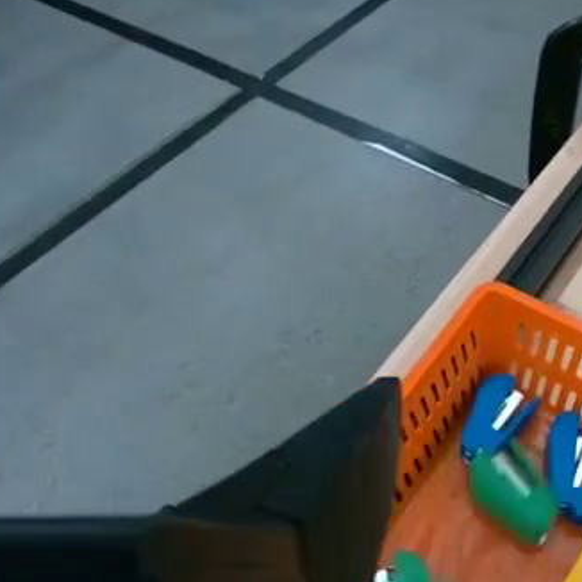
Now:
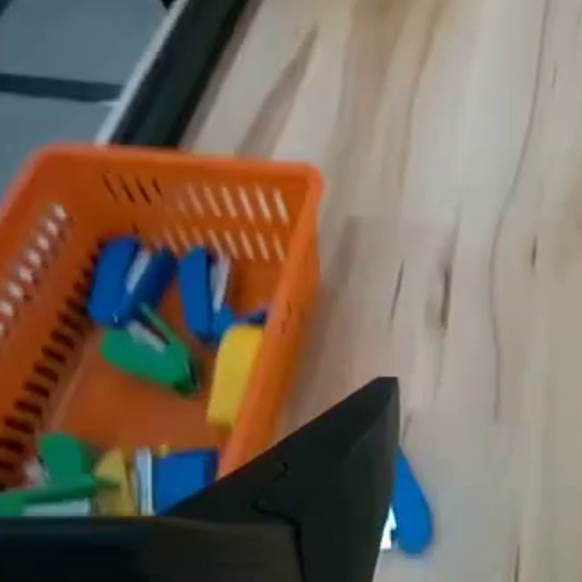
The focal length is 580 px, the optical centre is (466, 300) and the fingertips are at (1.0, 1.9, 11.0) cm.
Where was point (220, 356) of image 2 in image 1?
out of view
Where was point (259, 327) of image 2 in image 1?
out of view
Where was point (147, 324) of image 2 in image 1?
[514, 459]
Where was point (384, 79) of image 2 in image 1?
out of view
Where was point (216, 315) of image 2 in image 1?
[578, 486]
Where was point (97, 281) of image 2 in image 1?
[473, 406]
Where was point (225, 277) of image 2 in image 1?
out of view
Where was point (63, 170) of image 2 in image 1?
[493, 306]
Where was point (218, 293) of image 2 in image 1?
out of view
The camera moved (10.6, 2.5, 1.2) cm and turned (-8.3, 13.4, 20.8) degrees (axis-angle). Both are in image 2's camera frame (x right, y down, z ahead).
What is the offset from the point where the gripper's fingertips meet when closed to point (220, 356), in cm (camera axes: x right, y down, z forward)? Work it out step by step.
Same point in image 1: out of view, so can't triangulate
Estimated depth ≈ 20.9 cm
Right of the camera = (x − centre x) × depth / focal length = (220 − 466) × 20.9 / 580 = -8.9 cm
Down from the camera = (y − centre y) × depth / focal length = (356 − 300) × 20.9 / 580 = 2.0 cm
From the fingertips = (right, down, depth) − fingertips = (-8.9, 2.0, 20.9) − (1.0, 1.9, 11.0) = (-9.9, 0.1, 9.9) cm
Between the fingers? no
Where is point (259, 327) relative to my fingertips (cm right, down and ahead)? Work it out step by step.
Same point in image 1: out of view, so can't triangulate
Estimated depth ≈ 21.8 cm
Right of the camera = (x − centre x) × depth / focal length = (259 − 466) × 21.8 / 580 = -7.8 cm
Down from the camera = (y − centre y) × depth / focal length = (327 − 300) × 21.8 / 580 = 1.0 cm
From the fingertips = (right, down, depth) − fingertips = (-7.8, 1.0, 21.8) − (1.0, 1.9, 11.0) = (-8.8, -0.9, 10.8) cm
Between the fingers? no
